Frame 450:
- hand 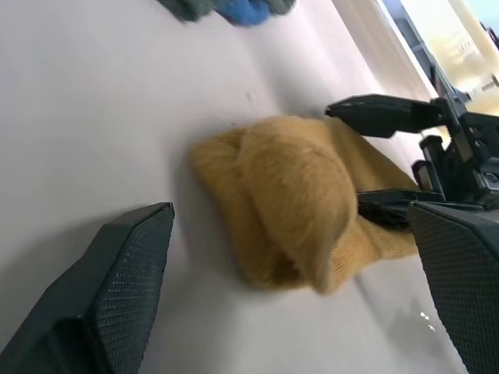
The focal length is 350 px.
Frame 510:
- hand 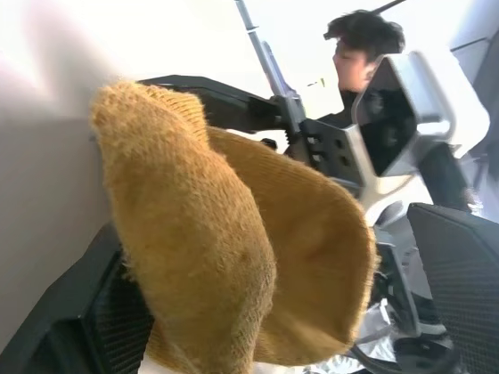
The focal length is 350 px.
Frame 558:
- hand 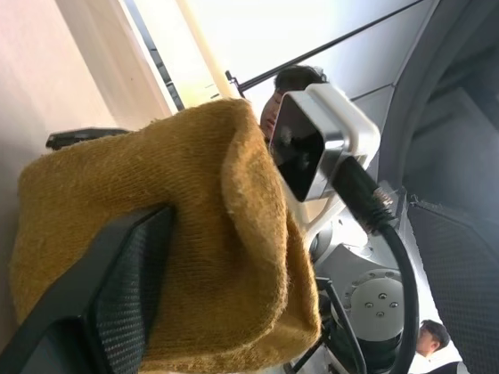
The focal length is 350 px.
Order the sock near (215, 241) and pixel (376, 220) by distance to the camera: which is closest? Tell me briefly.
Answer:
The sock near (215, 241) sits closer.
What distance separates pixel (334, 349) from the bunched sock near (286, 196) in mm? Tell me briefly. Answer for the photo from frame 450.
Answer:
Close to 68 millimeters.
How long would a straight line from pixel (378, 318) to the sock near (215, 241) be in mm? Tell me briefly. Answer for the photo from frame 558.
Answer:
Estimated: 182 millimeters.
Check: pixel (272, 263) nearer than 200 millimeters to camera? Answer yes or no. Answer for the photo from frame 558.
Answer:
yes
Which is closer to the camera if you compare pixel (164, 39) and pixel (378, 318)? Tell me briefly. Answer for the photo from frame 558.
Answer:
Pixel (378, 318), by the look of it.
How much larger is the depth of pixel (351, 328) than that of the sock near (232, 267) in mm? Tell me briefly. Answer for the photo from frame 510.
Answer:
About 42 millimeters.
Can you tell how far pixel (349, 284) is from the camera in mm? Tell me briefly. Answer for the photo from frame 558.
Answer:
Maybe 226 millimeters.
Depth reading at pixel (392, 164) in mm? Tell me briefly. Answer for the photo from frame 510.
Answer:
Roughly 139 millimeters from the viewpoint.
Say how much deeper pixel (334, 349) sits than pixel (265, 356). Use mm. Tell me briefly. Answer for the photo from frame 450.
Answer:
My estimate is 24 millimeters.
